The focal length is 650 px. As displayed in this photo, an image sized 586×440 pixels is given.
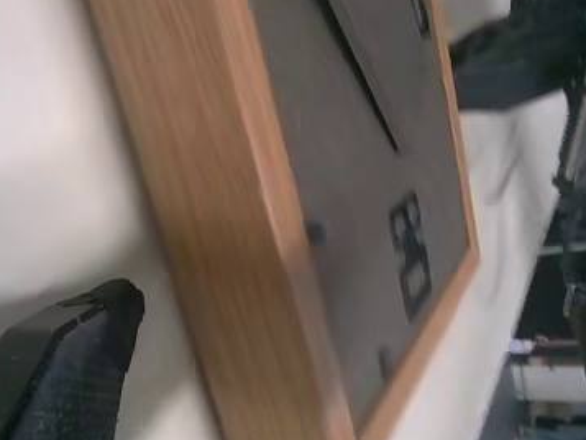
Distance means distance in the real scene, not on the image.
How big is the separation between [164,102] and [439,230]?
92mm

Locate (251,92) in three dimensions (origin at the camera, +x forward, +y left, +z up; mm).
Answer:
(93, 6, 18)

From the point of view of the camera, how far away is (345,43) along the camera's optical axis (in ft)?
0.41

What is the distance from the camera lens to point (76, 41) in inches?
3.93

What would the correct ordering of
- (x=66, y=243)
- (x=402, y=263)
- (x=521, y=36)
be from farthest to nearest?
(x=521, y=36) → (x=402, y=263) → (x=66, y=243)

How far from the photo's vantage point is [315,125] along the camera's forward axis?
109 millimetres

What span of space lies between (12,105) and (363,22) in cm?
7.2

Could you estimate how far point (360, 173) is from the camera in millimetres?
124

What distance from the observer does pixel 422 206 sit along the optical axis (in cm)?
15.8

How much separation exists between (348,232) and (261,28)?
39 millimetres

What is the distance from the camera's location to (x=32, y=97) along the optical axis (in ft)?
0.30

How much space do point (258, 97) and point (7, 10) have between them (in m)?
0.04

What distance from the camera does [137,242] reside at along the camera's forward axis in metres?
0.11

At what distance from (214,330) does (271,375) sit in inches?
0.47

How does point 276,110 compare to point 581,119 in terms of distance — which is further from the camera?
point 581,119

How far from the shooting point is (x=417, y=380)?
14.7 centimetres

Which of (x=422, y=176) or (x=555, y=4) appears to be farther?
(x=555, y=4)

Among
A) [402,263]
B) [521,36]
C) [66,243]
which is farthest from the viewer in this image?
[521,36]

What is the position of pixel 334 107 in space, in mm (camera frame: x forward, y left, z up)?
(115, -7, 20)

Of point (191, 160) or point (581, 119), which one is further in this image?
point (581, 119)

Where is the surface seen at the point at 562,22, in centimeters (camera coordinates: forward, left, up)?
(23.2, -9.6, 7.1)

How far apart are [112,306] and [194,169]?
2.4cm

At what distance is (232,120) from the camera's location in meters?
0.09
